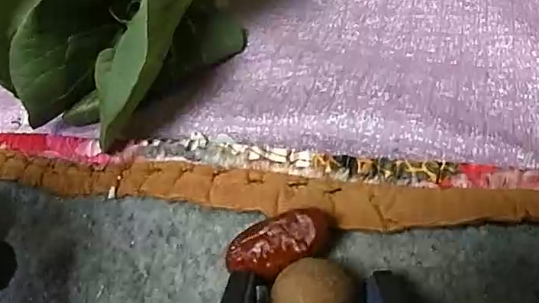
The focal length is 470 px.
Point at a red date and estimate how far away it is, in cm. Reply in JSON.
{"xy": [279, 240], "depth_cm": 12.4}
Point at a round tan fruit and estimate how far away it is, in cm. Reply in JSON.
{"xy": [314, 298], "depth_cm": 10.9}
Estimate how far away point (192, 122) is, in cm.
16.8
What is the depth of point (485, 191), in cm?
12.1
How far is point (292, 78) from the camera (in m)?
0.170
